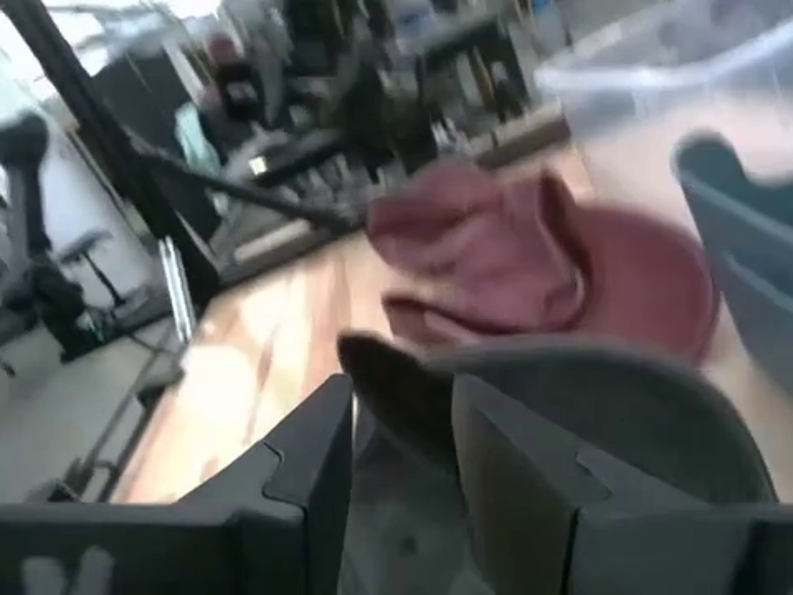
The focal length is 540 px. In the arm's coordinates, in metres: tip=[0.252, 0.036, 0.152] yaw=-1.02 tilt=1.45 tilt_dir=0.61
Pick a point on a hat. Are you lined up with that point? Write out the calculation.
Hat: at (542, 263)
Spot straight below the gripper: below the image
Offset right in the image ≈ 0.084 m
Offset up in the image ≈ 0.309 m
Image right, in the arm's axes = (cos(yaw), sin(yaw)) = (cos(-1.02), sin(-1.02)) = (0.523, -0.852)
Image up, in the arm's axes = (-sin(yaw), cos(yaw)) = (0.852, 0.523)
Move = offset right * image right + offset up * image up = 0.084 * (0.523, -0.852) + 0.309 * (0.852, 0.523) = (0.307, 0.090) m
Target = tip + move = (0.252, 0.036) + (0.307, 0.090) = (0.559, 0.126) m
Length of the move = sqrt(0.307^2 + 0.090^2) = 0.320 m
Lined up (within 0.02 m)? 0.320 >= 0.02, so no
